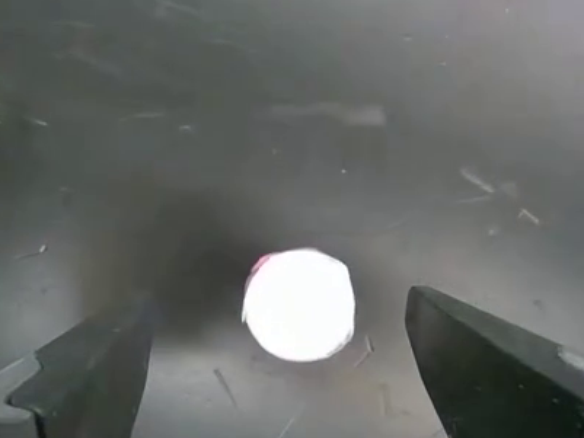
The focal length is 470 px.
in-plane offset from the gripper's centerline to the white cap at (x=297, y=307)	Right 0.1 cm, up 0.3 cm
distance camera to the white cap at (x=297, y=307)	10.5 cm
